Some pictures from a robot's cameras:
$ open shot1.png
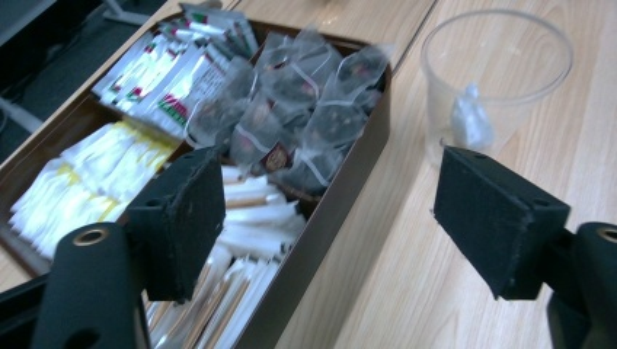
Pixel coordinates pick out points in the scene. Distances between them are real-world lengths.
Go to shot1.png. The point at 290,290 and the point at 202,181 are 122 millimetres apart.
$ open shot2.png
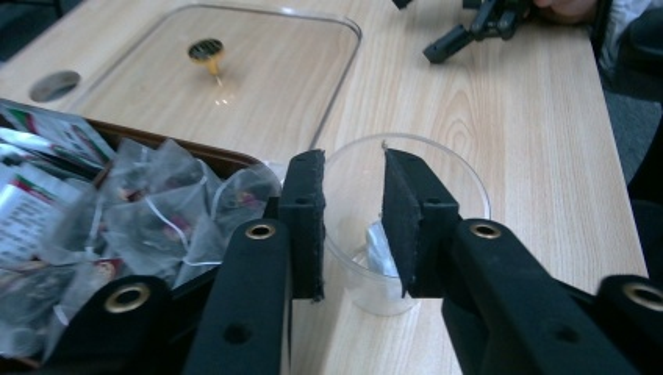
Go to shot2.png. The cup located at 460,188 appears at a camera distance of 148 millimetres.
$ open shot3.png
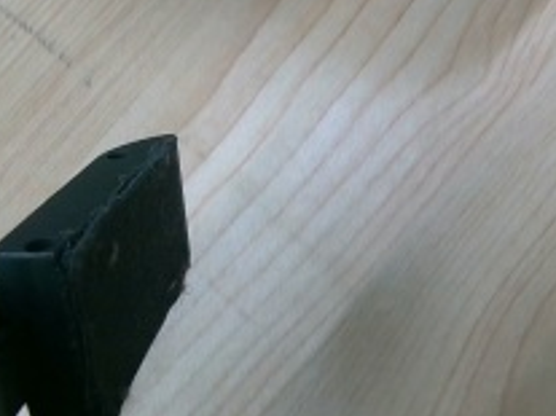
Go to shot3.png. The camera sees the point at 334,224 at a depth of 139 millimetres.
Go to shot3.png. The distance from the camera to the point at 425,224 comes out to 131 millimetres.
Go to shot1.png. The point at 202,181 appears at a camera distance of 88 millimetres.
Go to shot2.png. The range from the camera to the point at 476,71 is 323 millimetres.
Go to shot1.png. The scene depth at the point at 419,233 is 221 millimetres.
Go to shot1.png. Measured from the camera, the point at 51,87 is 1710 millimetres away.
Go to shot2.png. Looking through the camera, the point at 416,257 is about 86 millimetres away.
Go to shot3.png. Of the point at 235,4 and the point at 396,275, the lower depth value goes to the point at 396,275.
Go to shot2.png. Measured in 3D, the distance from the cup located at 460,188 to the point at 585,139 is 195 millimetres.
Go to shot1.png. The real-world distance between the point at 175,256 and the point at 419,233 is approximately 185 millimetres.
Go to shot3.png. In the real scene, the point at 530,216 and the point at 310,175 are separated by 53 millimetres, point to point.
